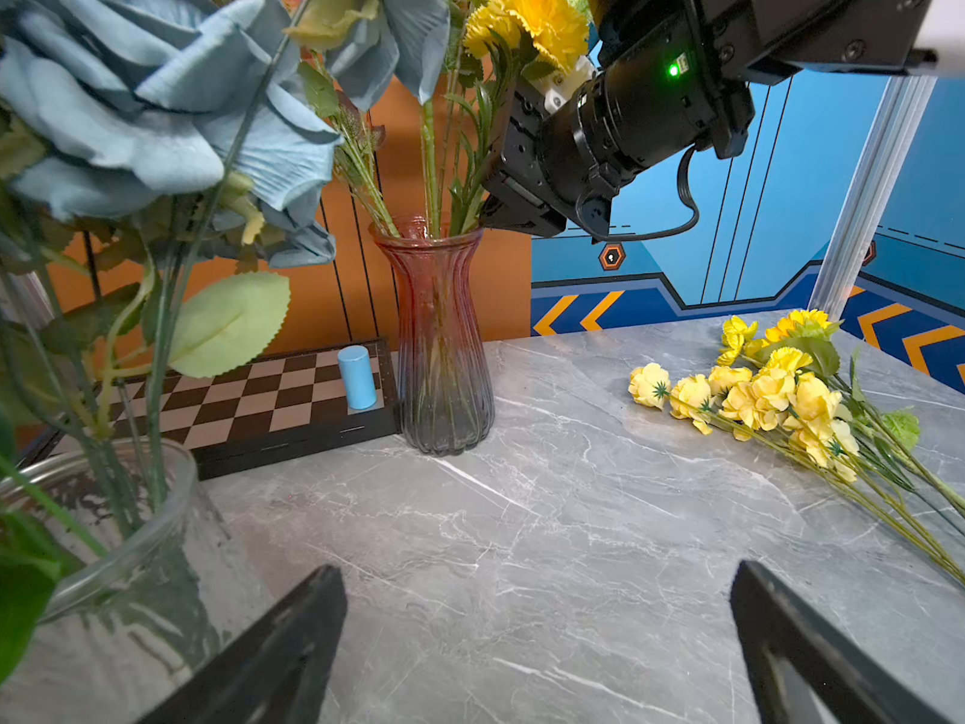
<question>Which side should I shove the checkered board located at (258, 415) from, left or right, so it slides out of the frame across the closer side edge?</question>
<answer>right</answer>
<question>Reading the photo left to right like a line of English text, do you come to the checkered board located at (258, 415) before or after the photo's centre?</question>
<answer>before</answer>
